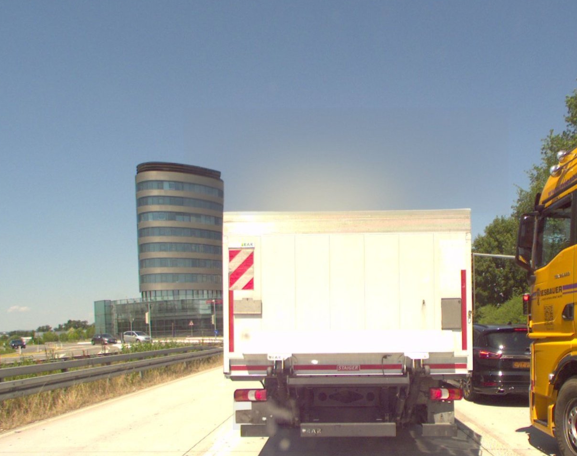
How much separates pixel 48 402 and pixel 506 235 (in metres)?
48.5

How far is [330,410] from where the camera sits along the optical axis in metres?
4.99

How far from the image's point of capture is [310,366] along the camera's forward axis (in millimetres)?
4588

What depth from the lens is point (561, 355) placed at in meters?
4.69

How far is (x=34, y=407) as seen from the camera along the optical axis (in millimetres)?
8371

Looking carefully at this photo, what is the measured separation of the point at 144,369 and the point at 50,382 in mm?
4314

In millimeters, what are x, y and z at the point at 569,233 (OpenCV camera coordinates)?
(3113, 64, 5002)

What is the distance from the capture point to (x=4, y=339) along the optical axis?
4884 centimetres

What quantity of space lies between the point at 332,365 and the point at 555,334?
8.47ft

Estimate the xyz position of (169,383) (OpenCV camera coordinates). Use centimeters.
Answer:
(-353, 455, 1329)

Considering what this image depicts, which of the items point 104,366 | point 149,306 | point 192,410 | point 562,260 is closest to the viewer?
point 562,260

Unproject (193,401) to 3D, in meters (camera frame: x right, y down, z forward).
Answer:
(-2.06, 3.71, 9.59)

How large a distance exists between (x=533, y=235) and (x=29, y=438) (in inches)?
296

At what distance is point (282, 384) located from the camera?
6.69 m

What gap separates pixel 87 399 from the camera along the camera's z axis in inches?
390

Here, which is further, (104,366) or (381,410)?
(104,366)

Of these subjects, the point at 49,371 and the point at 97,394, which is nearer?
the point at 49,371

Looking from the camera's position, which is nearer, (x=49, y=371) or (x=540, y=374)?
(x=540, y=374)

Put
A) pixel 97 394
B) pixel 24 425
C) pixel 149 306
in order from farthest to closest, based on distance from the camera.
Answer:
pixel 149 306 > pixel 97 394 > pixel 24 425

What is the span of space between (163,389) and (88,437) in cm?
565

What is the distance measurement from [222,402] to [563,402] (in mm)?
6886

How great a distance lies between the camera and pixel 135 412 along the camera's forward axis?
840 centimetres

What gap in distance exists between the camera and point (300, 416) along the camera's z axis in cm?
490
